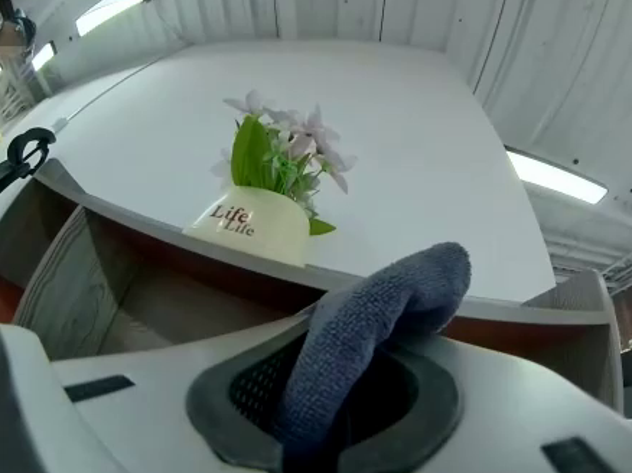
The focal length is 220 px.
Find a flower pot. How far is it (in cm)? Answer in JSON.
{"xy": [253, 221], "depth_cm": 17.9}
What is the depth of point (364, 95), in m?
0.61
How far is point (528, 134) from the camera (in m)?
1.35
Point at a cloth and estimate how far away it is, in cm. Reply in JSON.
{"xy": [413, 296], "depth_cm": 7.4}
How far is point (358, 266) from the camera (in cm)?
28.0
